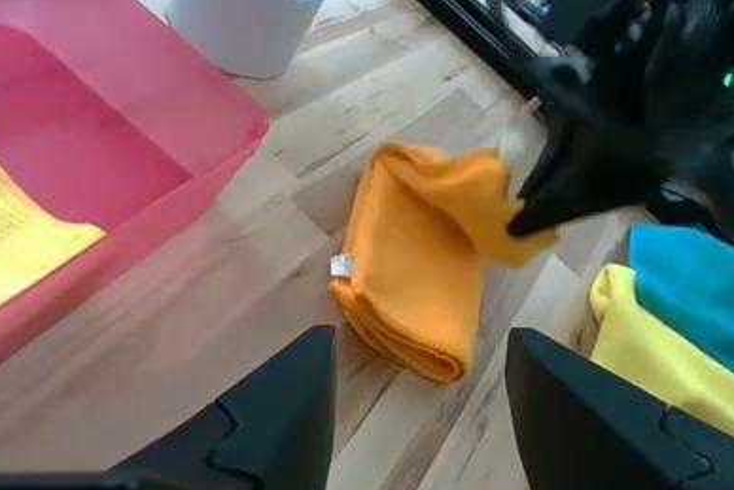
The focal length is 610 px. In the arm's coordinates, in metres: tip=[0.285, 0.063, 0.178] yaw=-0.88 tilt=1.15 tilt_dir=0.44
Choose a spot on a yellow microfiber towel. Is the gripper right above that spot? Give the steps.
Yellow microfiber towel: pixel (644, 350)
Spot straight below the gripper: below the image
Gap right in the image ≈ 0.294 m
Gap up in the image ≈ 0.183 m
Image right, in the arm's axes = (cos(yaw), sin(yaw)) = (cos(-0.88), sin(-0.88)) = (0.637, -0.771)
Image up, in the arm's axes = (-sin(yaw), cos(yaw)) = (0.771, 0.637)
Move = gap right × image right + gap up × image up = 0.294 × (0.637, -0.771) + 0.183 × (0.771, 0.637) = (0.328, -0.110) m
Goal = tip + move = (0.285, 0.063) + (0.328, -0.110) = (0.613, -0.047) m
Distance to move = √(0.328² + (-0.110)²) = 0.346 m
Lined up (within 0.02 m)? 0.346 ≥ 0.02, so no
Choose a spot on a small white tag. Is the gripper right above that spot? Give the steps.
Small white tag: pixel (341, 263)
Spot straight below the gripper: below the image
Gap right in the image ≈ 0.061 m
Gap up in the image ≈ 0.182 m
Image right, in the arm's axes = (cos(yaw), sin(yaw)) = (cos(-0.88), sin(-0.88)) = (0.637, -0.771)
Image up, in the arm's axes = (-sin(yaw), cos(yaw)) = (0.771, 0.637)
Move = gap right × image right + gap up × image up = 0.061 × (0.637, -0.771) + 0.182 × (0.771, 0.637) = (0.179, 0.069) m
Goal = tip + move = (0.285, 0.063) + (0.179, 0.069) = (0.464, 0.132) m
Distance to move = √(0.179² + 0.069²) = 0.192 m
Lined up (within 0.02 m)? 0.192 ≥ 0.02, so no
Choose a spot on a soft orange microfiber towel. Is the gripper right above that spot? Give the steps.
Soft orange microfiber towel: pixel (434, 209)
Spot straight below the gripper: below the image
Gap right in the image ≈ 0.114 m
Gap up in the image ≈ 0.232 m
Image right, in the arm's axes = (cos(yaw), sin(yaw)) = (cos(-0.88), sin(-0.88)) = (0.637, -0.771)
Image up, in the arm's axes = (-sin(yaw), cos(yaw)) = (0.771, 0.637)
Move = gap right × image right + gap up × image up = 0.114 × (0.637, -0.771) + 0.232 × (0.771, 0.637) = (0.251, 0.060) m
Goal = tip + move = (0.285, 0.063) + (0.251, 0.060) = (0.536, 0.123) m
Distance to move = √(0.251² + 0.060²) = 0.258 m
Lined up (within 0.02 m)? 0.258 ≥ 0.02, so no
